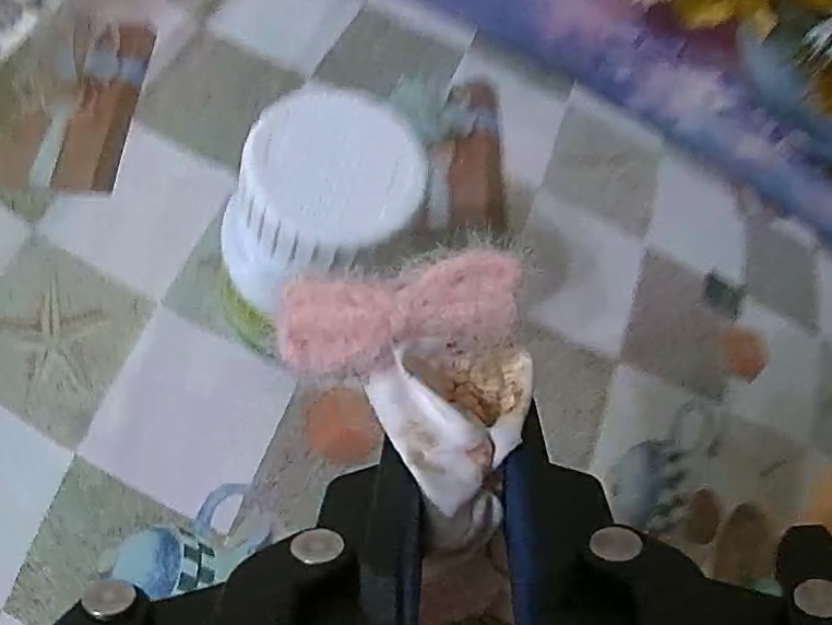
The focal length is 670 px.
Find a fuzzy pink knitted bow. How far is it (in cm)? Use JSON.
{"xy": [332, 326], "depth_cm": 9.9}
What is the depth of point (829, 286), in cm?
36.7
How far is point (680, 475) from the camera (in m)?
0.28
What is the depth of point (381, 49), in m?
0.34
